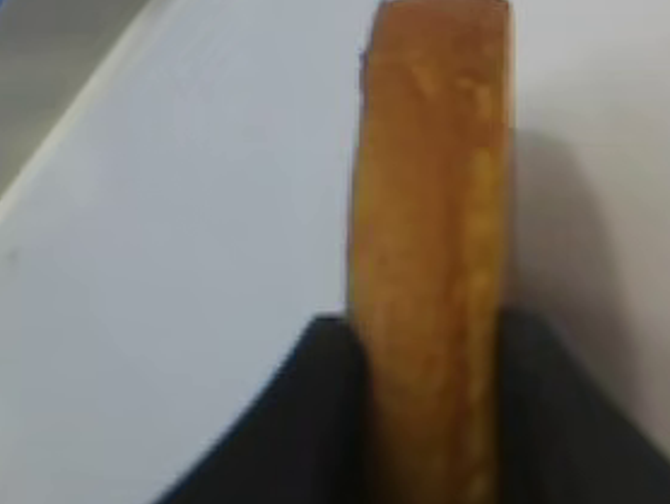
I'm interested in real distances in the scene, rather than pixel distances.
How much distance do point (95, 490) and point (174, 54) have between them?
3.52 inches

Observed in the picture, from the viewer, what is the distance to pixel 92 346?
0.246 meters

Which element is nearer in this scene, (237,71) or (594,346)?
(594,346)

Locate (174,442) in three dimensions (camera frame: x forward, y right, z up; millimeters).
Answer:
(235, -31, -37)

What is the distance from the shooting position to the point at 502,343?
0.109 metres

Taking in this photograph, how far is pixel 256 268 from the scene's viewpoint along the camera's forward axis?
8.76 inches

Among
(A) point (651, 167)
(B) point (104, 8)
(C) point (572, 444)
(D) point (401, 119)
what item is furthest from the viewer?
(B) point (104, 8)

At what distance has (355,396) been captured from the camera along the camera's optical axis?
10.2 cm

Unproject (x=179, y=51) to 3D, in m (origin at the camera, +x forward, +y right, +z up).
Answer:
(0.231, -0.030, 0.039)

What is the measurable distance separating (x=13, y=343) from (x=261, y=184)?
7.3 centimetres

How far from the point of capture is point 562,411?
0.310 feet

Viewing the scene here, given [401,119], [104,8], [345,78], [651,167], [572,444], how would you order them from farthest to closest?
1. [104,8]
2. [345,78]
3. [651,167]
4. [401,119]
5. [572,444]

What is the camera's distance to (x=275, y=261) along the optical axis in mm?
220

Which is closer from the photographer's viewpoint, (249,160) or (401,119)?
(401,119)

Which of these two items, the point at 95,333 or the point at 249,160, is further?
the point at 95,333

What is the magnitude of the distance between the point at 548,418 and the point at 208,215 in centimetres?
14.2

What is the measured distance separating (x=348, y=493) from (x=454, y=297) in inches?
0.83

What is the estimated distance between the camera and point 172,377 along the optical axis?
235 millimetres

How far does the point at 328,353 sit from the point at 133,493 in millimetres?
145

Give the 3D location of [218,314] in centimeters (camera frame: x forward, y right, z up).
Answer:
(22.8, -2.2, -1.2)

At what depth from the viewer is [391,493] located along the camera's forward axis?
0.108 metres

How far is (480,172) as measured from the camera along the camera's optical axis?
0.112m

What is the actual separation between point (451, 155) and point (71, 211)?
0.151m
